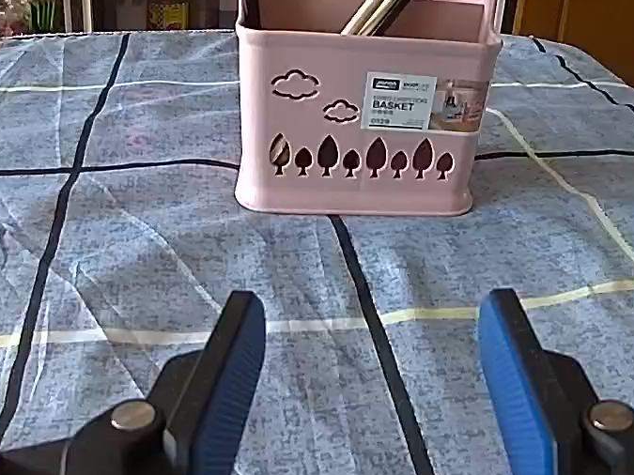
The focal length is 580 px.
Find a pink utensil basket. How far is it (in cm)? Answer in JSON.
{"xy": [347, 122], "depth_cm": 31.9}
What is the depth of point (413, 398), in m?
0.220
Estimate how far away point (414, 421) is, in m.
0.210
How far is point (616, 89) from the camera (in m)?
0.588
